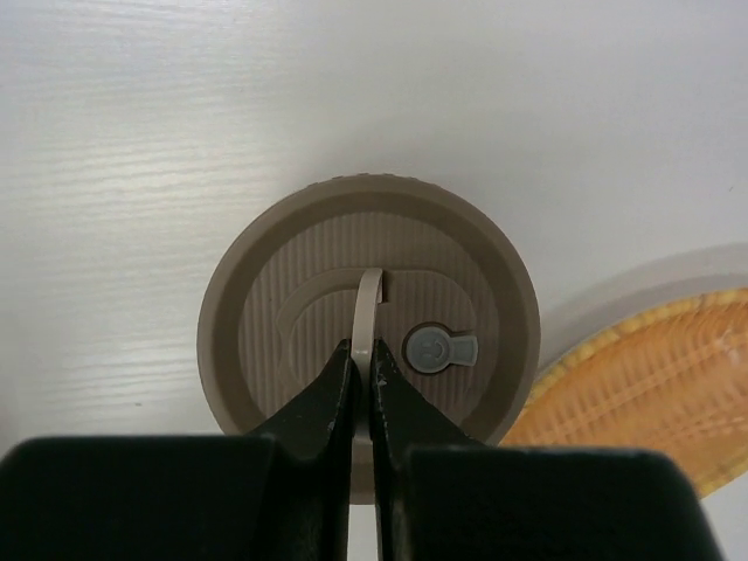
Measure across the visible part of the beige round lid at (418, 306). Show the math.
Physical span: about 11.1 cm
Edges: (203, 301), (536, 310)
Span in the image = sqrt((536 - 203)^2 + (310 - 301)^2) = 333 px
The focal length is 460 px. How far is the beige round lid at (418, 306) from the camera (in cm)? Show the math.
Depth = focal length * physical span / span in the image = 460 * 11.1 / 333 = 15.3 cm
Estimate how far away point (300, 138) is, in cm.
19.2
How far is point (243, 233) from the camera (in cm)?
14.8
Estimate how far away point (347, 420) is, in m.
0.086
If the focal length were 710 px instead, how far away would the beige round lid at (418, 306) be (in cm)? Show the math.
Depth = focal length * physical span / span in the image = 710 * 11.1 / 333 = 23.7 cm
